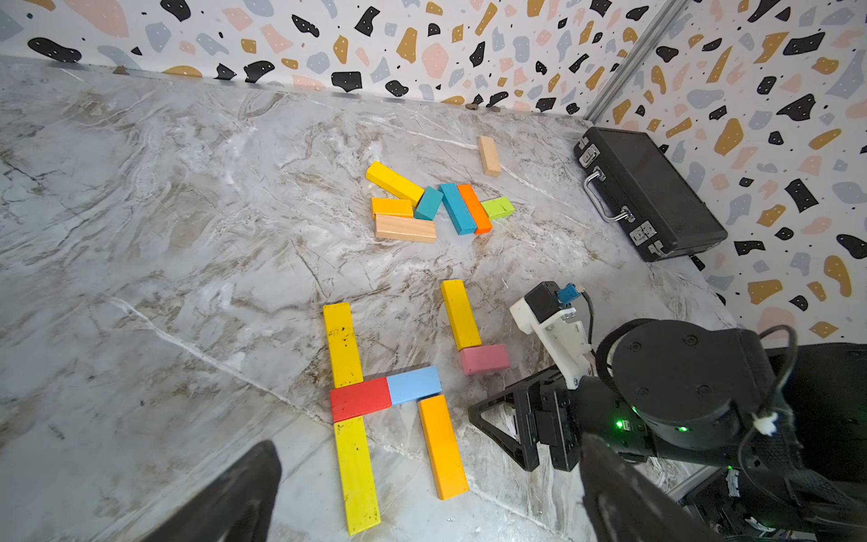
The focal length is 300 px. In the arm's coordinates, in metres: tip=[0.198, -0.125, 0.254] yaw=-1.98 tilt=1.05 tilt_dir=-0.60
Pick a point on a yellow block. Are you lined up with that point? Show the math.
Yellow block: pixel (449, 477)
Going straight down, the gripper lands at: (351, 471)
Offset right in the image ~ 0.099 m
Offset up in the image ~ -0.004 m
Image right, in the arm's axes = (cos(yaw), sin(yaw)) = (cos(-1.98), sin(-1.98)) = (-0.398, -0.917)
Image up, in the arm's axes = (-sin(yaw), cos(yaw)) = (0.917, -0.398)
Move = offset right * image right + offset up * image up = 0.099 * (-0.398, -0.917) + (-0.004) * (0.917, -0.398) = (-0.043, -0.089) m
New position = tip + move = (0.198, -0.125) + (-0.043, -0.089) = (0.155, -0.214) m
Distance to move = sqrt((-0.043)**2 + (-0.089)**2) = 0.099 m
Lined up (within 0.02 m)? 0.099 >= 0.02, so no
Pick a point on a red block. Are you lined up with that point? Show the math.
Red block: pixel (365, 398)
Going straight down, the gripper lands at: (351, 471)
Offset right in the image ~ 0.007 m
Offset up in the image ~ 0.062 m
Image right, in the arm's axes = (cos(yaw), sin(yaw)) = (cos(-1.98), sin(-1.98)) = (-0.398, -0.917)
Image up, in the arm's axes = (-sin(yaw), cos(yaw)) = (0.917, -0.398)
Move = offset right * image right + offset up * image up = 0.007 * (-0.398, -0.917) + 0.062 * (0.917, -0.398) = (0.054, -0.031) m
New position = tip + move = (0.198, -0.125) + (0.054, -0.031) = (0.252, -0.156) m
Distance to move = sqrt(0.054**2 + (-0.031)**2) = 0.062 m
Lined up (within 0.02 m)? 0.062 >= 0.02, so no
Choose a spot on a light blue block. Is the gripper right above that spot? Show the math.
Light blue block: pixel (417, 385)
Going straight down, the gripper lands at: (351, 471)
Offset right in the image ~ 0.062 m
Offset up in the image ~ 0.078 m
Image right, in the arm's axes = (cos(yaw), sin(yaw)) = (cos(-1.98), sin(-1.98)) = (-0.398, -0.917)
Image up, in the arm's axes = (-sin(yaw), cos(yaw)) = (0.917, -0.398)
Move = offset right * image right + offset up * image up = 0.062 * (-0.398, -0.917) + 0.078 * (0.917, -0.398) = (0.047, -0.088) m
New position = tip + move = (0.198, -0.125) + (0.047, -0.088) = (0.245, -0.213) m
Distance to move = sqrt(0.047**2 + (-0.088)**2) = 0.100 m
Lined up (within 0.02 m)? 0.100 >= 0.02, so no
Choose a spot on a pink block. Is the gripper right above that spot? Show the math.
Pink block: pixel (480, 358)
Going straight down, the gripper lands at: (351, 471)
Offset right in the image ~ 0.142 m
Offset up in the image ~ 0.114 m
Image right, in the arm's axes = (cos(yaw), sin(yaw)) = (cos(-1.98), sin(-1.98)) = (-0.398, -0.917)
Image up, in the arm's axes = (-sin(yaw), cos(yaw)) = (0.917, -0.398)
Move = offset right * image right + offset up * image up = 0.142 * (-0.398, -0.917) + 0.114 * (0.917, -0.398) = (0.048, -0.176) m
New position = tip + move = (0.198, -0.125) + (0.048, -0.176) = (0.246, -0.301) m
Distance to move = sqrt(0.048**2 + (-0.176)**2) = 0.182 m
Lined up (within 0.02 m)? 0.182 >= 0.02, so no
